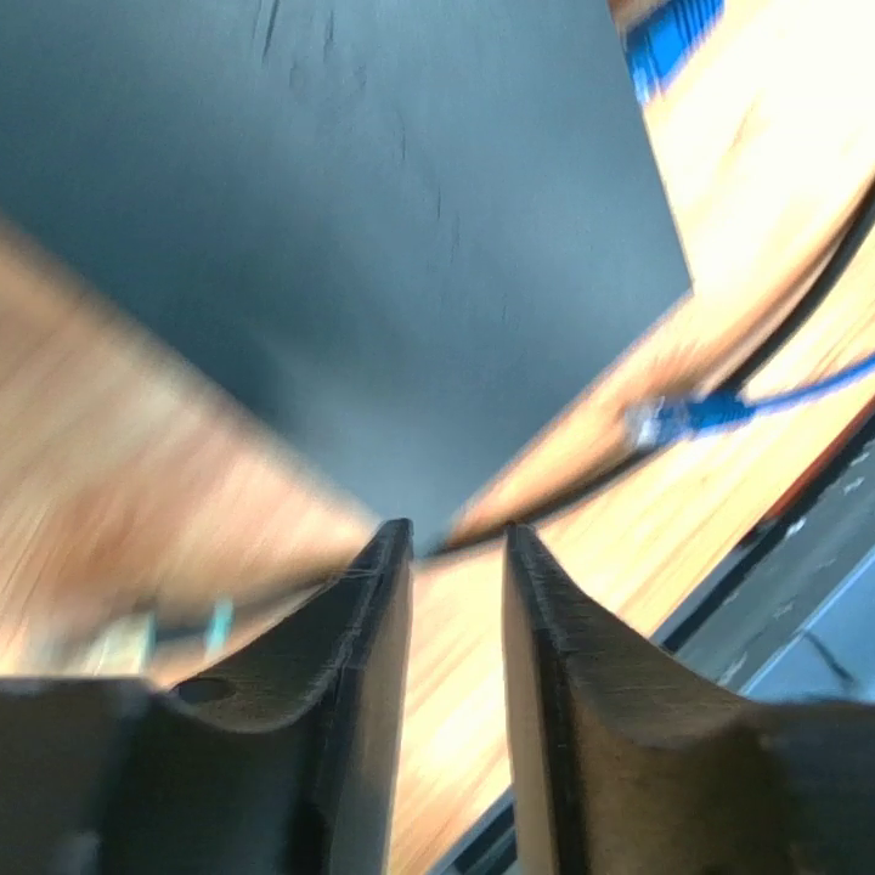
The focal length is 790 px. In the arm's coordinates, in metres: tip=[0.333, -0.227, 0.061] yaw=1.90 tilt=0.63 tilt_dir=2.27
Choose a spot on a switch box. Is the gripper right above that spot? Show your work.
Switch box: pixel (274, 220)
Where the gripper would land: (378, 461)
Error right in the picture ≈ -0.016 m
Error up in the picture ≈ 0.057 m
Picture right, in the arm's axes = (cos(yaw), sin(yaw)) = (cos(1.90), sin(1.90)) = (-0.323, 0.946)
Picture up, in the arm's axes = (-sin(yaw), cos(yaw)) = (-0.946, -0.323)
Move = error right × picture right + error up × picture up = -0.016 × (-0.323, 0.946) + 0.057 × (-0.946, -0.323) = (-0.049, -0.034) m
Goal = tip + move = (0.333, -0.227) + (-0.049, -0.034) = (0.284, -0.261) m
Distance to move = √((-0.049)² + (-0.034)²) = 0.060 m
Lined up (within 0.02 m)? 0.060 ≥ 0.02, so no
